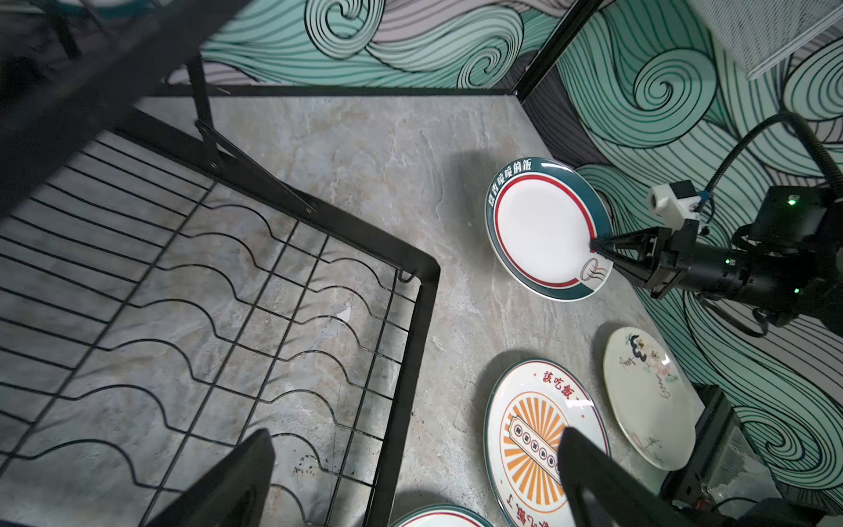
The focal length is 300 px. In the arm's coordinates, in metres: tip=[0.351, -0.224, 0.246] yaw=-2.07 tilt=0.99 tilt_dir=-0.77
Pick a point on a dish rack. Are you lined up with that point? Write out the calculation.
Dish rack: pixel (209, 310)
Spot straight below the gripper: (326, 429)
Error right in the image ~ -0.119 m
Error up in the image ~ 0.093 m
Image right, in the arm's axes = (cos(yaw), sin(yaw)) = (cos(-2.07), sin(-2.07)) = (-0.479, -0.878)
Image up, in the arm's axes = (-sin(yaw), cos(yaw)) = (0.878, -0.479)
Move = error right * image right + error up * image up = -0.119 * (-0.479, -0.878) + 0.093 * (0.878, -0.479) = (0.139, 0.060) m
Goal = tip + move = (0.351, -0.224) + (0.139, 0.060) = (0.490, -0.164) m
Length of the move = sqrt(0.139**2 + 0.060**2) = 0.151 m
Lined up (within 0.02 m)? 0.151 >= 0.02, so no
